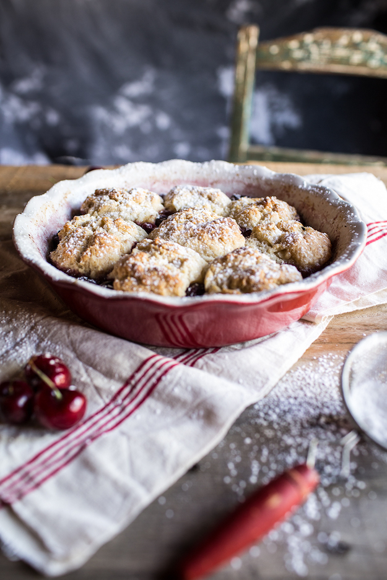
The longest visible dimension of the golden brown biscuit at column 247, row 273 is 64 millimetres.
The actual length of the cracked biscuit top at column 158, row 269 is close to 67 millimetres.
Based on the photo, the length of the baked cobbler at column 189, row 242 is estimated at 205 millimetres.
